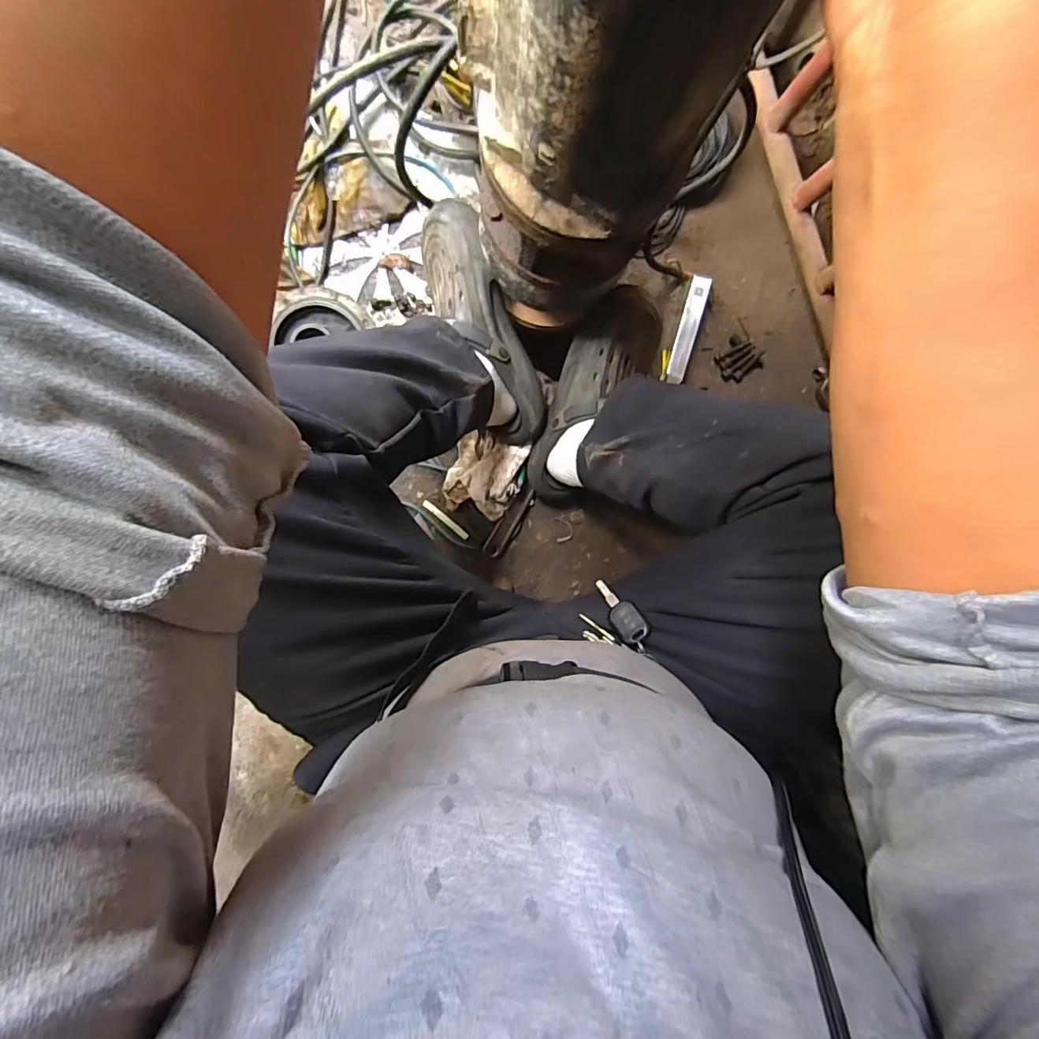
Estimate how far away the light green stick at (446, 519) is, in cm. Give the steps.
Edge pixels: (422, 503), (466, 540)
Actual size ≈ 9.1 cm
Apparent size = √((466 - 422)² + (540 - 503)²) = 57 px
Focal length ≈ 480 px
Distance from the camera = focal length × actual size / apparent size = 480 × 9.1 / 57 = 76.6 cm
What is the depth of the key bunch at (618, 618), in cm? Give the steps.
Edge pixels: (579, 614), (649, 634)
Actual size ≈ 6.8 cm
Apparent size = √((649 - 579)² + (634 - 614)²) = 73 px
Distance from the camera = focal length × actual size / apparent size = 480 × 6.8 / 73 = 44.7 cm
